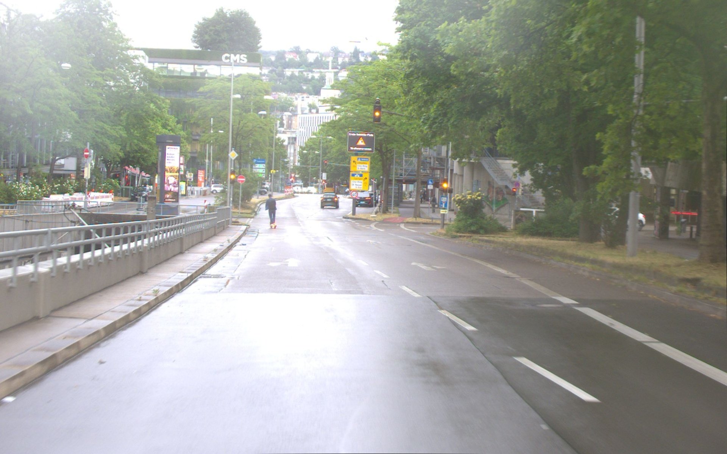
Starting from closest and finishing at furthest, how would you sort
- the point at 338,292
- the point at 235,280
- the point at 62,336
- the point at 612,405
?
the point at 612,405, the point at 62,336, the point at 338,292, the point at 235,280

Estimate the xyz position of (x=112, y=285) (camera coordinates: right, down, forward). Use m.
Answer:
(-3.81, 0.96, 19.87)

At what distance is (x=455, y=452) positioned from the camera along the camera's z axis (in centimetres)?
809

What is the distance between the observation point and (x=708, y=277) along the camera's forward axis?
80.1 feet

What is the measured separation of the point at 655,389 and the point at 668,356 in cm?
258

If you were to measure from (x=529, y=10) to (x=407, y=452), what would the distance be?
22.9 metres

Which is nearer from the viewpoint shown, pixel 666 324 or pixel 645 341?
pixel 645 341

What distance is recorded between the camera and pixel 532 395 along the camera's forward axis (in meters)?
10.8

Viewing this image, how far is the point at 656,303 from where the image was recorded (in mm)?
21763

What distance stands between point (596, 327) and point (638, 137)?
15.5m

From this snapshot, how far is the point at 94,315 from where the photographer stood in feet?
51.4

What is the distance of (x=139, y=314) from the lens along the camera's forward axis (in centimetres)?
1624

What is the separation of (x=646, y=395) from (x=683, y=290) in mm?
12623

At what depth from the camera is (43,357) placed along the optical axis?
1144 centimetres

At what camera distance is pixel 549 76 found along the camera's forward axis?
37650 millimetres

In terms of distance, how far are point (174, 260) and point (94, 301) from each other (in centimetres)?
1178

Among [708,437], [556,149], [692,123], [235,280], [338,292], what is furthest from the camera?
[556,149]

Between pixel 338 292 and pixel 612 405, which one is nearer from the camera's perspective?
pixel 612 405

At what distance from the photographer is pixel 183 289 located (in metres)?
21.6

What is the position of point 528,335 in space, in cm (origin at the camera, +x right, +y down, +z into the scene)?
(202, 136, 1571)

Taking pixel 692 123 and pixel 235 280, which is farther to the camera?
pixel 692 123

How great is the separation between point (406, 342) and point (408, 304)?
525cm

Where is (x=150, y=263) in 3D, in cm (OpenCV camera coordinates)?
(-400, 78, 2471)
